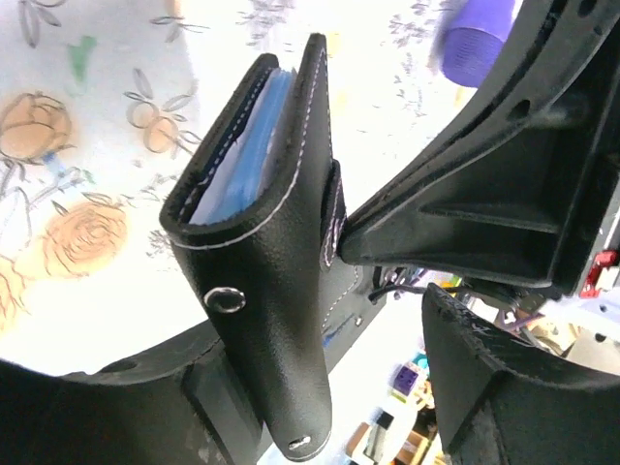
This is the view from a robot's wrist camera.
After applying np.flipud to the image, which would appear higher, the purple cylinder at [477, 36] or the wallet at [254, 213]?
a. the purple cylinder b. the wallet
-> b
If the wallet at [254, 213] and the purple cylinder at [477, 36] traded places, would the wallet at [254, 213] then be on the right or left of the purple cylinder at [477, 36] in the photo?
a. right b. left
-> a
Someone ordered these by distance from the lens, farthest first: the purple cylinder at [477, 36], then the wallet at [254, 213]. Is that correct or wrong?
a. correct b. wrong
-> a
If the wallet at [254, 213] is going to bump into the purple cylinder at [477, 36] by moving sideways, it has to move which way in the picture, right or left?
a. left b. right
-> b
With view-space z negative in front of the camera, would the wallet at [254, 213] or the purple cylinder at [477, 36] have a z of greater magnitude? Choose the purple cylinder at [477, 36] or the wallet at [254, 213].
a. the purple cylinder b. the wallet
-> a
